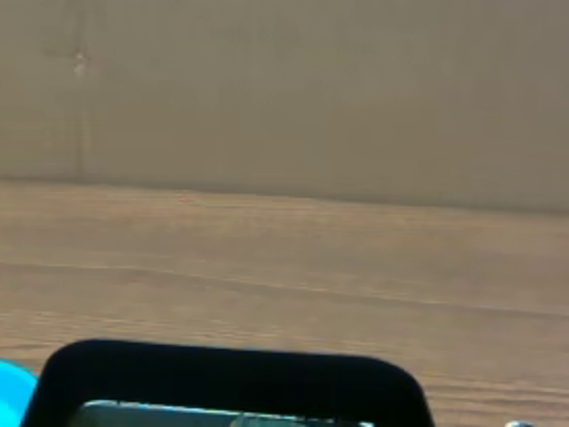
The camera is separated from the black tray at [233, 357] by 34.8 cm.
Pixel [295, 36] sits 57.1 cm from the camera.
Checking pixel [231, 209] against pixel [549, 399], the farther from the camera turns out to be pixel [231, 209].
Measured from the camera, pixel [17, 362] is 38.5 cm away.
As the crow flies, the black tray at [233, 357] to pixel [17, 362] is 14.0 cm.
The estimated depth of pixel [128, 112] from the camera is 59.7 cm.
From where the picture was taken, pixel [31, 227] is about 54.2 cm away.
